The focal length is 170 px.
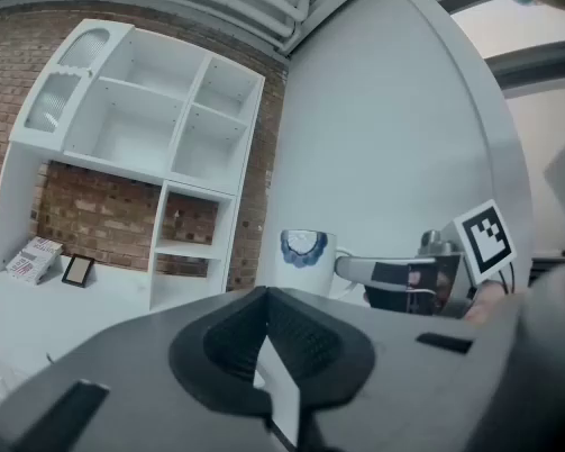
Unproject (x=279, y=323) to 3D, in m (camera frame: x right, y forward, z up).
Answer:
(-0.001, 0.098, -0.059)

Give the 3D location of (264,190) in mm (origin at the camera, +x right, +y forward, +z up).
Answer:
(-118, 1100, 234)

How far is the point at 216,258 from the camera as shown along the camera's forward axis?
2.115 feet

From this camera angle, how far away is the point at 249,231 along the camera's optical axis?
3.491 feet

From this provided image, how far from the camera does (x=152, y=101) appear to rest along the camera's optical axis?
473 mm

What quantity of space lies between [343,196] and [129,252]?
1067mm

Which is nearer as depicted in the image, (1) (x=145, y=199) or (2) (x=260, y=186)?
(1) (x=145, y=199)

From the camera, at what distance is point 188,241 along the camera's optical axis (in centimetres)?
84.4

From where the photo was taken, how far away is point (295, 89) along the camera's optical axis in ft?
3.412

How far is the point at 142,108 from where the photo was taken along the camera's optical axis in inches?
20.01

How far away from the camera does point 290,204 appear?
966mm

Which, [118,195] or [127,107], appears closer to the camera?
[127,107]

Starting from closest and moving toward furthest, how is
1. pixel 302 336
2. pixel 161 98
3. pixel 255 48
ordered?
pixel 302 336, pixel 161 98, pixel 255 48

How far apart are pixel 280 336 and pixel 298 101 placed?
4.307ft

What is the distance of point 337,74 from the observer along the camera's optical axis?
754 millimetres

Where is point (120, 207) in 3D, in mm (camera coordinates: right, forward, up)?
(-796, 627, 68)

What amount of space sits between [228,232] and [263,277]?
51.5 centimetres

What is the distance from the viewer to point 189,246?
2.246ft

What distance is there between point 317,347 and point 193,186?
0.634 metres

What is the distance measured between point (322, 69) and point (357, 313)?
133.8 centimetres

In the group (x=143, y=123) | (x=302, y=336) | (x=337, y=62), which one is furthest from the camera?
(x=337, y=62)

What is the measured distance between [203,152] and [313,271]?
0.853 meters

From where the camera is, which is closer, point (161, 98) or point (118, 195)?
point (161, 98)
